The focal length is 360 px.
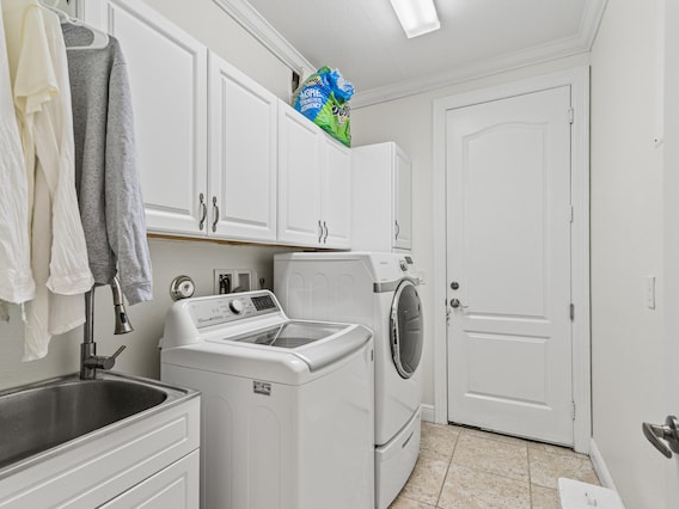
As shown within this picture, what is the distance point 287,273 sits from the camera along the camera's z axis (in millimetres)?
2083

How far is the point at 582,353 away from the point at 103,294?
106 inches

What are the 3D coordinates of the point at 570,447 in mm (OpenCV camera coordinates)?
(1512, 1264, 2380)

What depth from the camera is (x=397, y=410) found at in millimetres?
1920

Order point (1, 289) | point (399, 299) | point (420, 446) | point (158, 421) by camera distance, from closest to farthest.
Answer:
point (1, 289), point (158, 421), point (399, 299), point (420, 446)

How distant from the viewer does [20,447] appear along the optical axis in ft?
3.32

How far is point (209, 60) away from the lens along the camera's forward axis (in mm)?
1440

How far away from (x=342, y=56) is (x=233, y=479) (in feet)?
8.34

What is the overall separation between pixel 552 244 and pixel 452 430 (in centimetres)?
150

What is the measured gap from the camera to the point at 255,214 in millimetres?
1669

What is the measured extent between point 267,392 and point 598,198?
2.13 m

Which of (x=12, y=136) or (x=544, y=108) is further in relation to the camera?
(x=544, y=108)

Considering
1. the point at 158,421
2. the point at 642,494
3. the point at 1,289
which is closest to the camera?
the point at 1,289

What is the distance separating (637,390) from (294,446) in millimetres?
1363

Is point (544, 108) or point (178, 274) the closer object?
point (178, 274)

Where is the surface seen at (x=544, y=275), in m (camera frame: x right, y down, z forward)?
(1.39, 0.14, 2.46)

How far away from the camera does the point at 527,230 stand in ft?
8.23

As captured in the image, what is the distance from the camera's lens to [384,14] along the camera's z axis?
209 cm

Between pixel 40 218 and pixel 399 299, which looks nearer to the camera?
pixel 40 218

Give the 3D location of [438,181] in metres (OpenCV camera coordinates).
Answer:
(0.76, -0.57, 2.79)

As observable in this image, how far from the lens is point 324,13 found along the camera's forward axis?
2.07m

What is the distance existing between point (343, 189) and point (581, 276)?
1653 millimetres

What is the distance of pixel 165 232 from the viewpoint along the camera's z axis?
4.18ft
